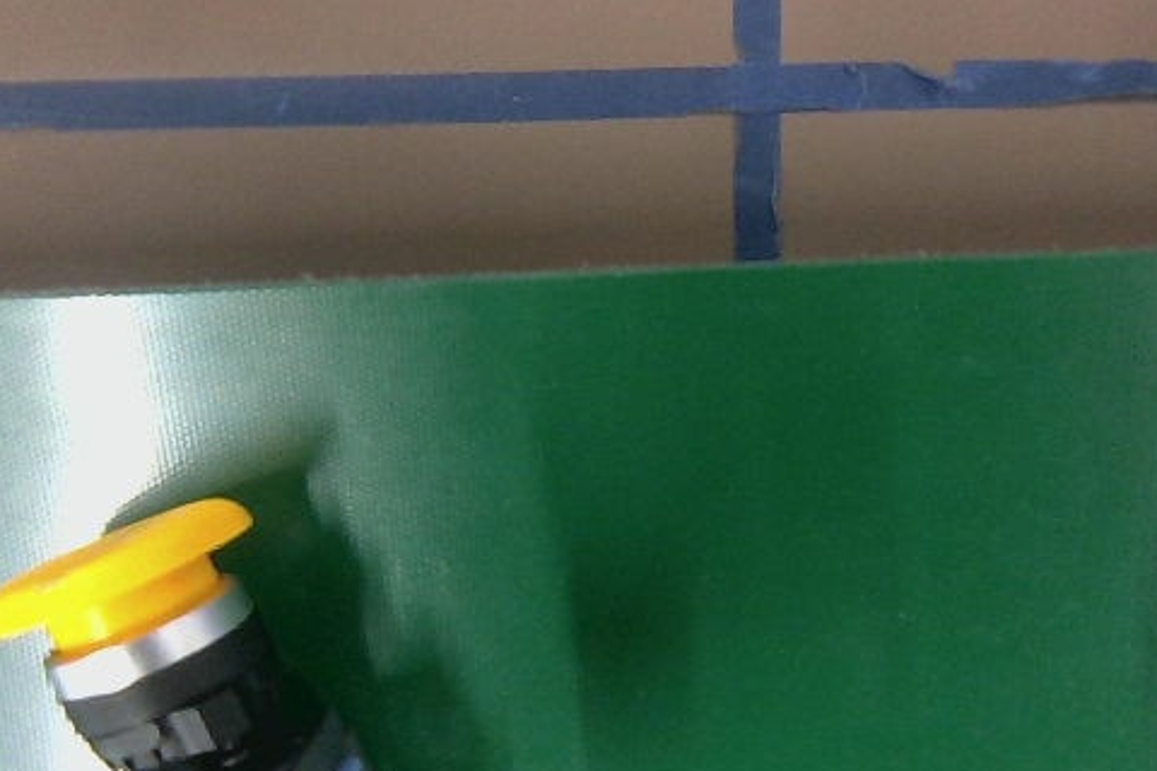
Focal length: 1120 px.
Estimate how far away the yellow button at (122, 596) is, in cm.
17.4
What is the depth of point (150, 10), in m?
0.234
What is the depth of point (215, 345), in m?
0.178
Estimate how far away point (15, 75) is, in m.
0.235
